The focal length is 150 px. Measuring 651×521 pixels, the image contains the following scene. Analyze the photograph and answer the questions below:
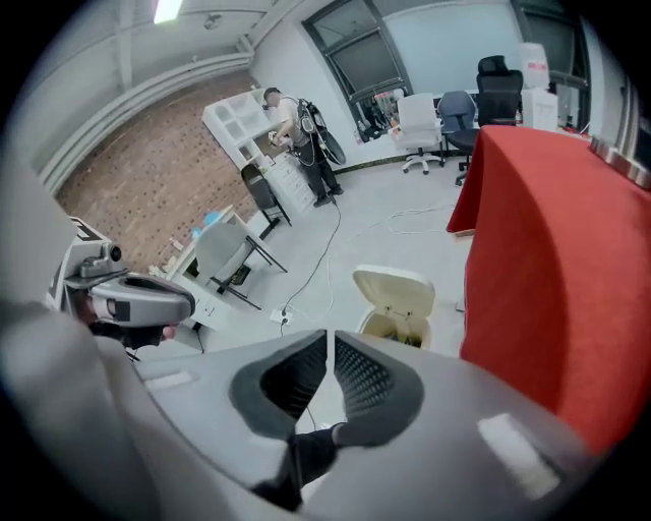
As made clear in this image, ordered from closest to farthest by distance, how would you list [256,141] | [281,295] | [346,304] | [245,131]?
[346,304]
[281,295]
[245,131]
[256,141]

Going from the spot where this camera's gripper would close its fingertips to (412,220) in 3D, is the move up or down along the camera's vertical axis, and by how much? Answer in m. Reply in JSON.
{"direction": "up", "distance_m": 0.354}

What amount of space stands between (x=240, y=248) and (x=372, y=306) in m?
1.145

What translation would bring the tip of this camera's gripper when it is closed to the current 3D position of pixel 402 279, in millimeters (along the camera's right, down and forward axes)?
(141, -12, 161)

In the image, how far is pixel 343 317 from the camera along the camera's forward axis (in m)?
0.912

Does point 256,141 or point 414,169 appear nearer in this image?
point 414,169

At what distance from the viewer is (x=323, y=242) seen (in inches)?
58.54

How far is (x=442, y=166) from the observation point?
1.419 m

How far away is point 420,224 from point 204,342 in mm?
2517

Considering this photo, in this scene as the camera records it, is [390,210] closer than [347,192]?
Yes

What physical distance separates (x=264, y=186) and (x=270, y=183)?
7.4 cm

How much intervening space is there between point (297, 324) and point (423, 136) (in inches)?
87.06

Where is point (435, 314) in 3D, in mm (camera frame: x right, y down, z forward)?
(549, 299, 676)

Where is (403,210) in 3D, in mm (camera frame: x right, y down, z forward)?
(661, -423, 1273)

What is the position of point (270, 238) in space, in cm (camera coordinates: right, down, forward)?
(-87.1, -27.2, 215.0)

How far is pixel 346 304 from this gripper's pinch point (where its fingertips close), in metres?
0.901

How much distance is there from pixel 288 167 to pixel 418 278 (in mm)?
2015

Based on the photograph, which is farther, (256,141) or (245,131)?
(256,141)

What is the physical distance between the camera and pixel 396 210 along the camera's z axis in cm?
131.6

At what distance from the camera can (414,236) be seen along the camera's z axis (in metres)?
1.043

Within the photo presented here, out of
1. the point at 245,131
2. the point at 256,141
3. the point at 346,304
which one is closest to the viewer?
the point at 346,304

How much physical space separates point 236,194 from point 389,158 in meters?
2.277

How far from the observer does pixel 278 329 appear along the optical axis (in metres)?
1.074

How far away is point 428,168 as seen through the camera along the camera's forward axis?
1.516 meters

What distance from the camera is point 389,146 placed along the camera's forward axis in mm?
1842

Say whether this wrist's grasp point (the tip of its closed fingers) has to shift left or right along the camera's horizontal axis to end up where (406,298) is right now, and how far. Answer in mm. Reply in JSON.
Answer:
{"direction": "right", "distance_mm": 185}

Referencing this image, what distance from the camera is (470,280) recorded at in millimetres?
264
